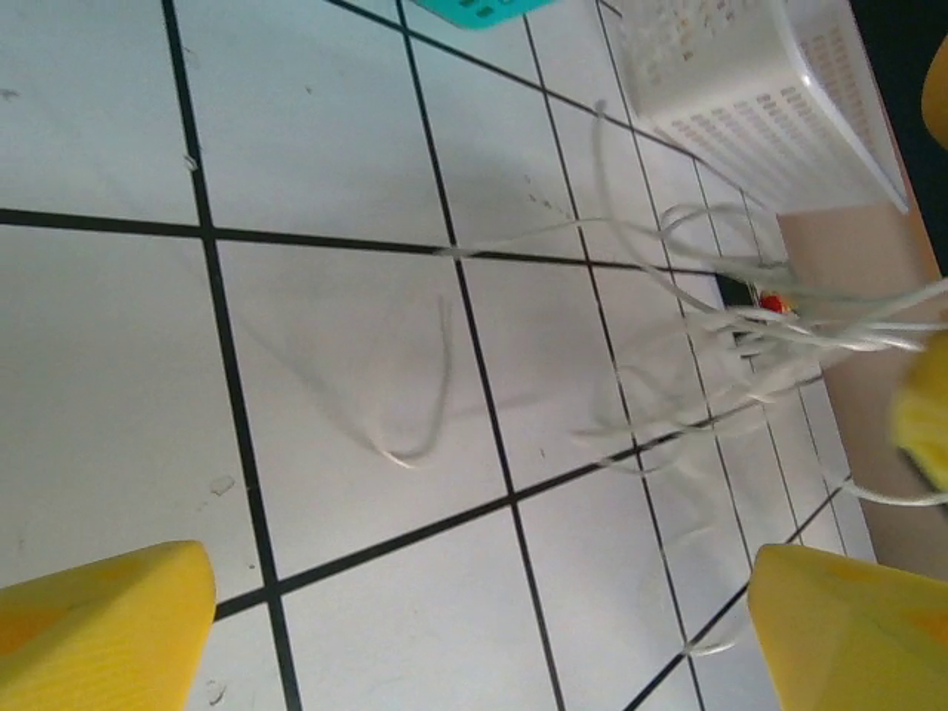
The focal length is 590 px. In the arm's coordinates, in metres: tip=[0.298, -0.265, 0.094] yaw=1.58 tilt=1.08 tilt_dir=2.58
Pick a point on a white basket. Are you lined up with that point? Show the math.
White basket: pixel (759, 85)
Where the gripper would land if lowered vertically: (242, 578)
Error right in the image: about 0.227 m
Error up in the image: about 0.269 m
Image right, in the arm's axes = (cos(yaw), sin(yaw)) = (cos(1.58), sin(1.58)) = (-0.009, 1.000)
Image up, in the arm's axes = (-sin(yaw), cos(yaw)) = (-1.000, -0.009)
Move = error right * image right + error up * image up = 0.227 * (-0.009, 1.000) + 0.269 * (-1.000, -0.009) = (-0.271, 0.225) m
New position = tip + move = (0.298, -0.265) + (-0.271, 0.225) = (0.027, -0.040) m
Distance to move = sqrt((-0.271)^2 + 0.225^2) = 0.352 m
Lined up (within 0.02 m)? 0.352 >= 0.02, so no
